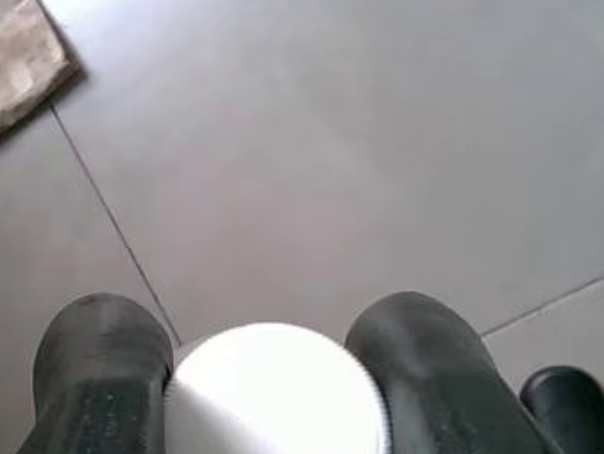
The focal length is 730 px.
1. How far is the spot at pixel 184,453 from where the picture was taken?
Relative to the camera, the spot at pixel 184,453 sits at a depth of 78 mm.
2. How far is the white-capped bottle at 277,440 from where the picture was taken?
Relative to the camera, the white-capped bottle at 277,440 sits at a depth of 80 mm.
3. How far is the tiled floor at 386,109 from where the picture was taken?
Relative to the camera, the tiled floor at 386,109 sits at a depth of 644 mm.
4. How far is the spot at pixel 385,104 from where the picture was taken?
Relative to the camera, the spot at pixel 385,104 sits at a depth of 644 mm.
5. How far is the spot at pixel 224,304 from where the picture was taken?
Relative to the camera, the spot at pixel 224,304 sits at a depth of 666 mm.
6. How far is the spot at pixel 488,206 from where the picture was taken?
Relative to the camera, the spot at pixel 488,206 sits at a depth of 633 mm.
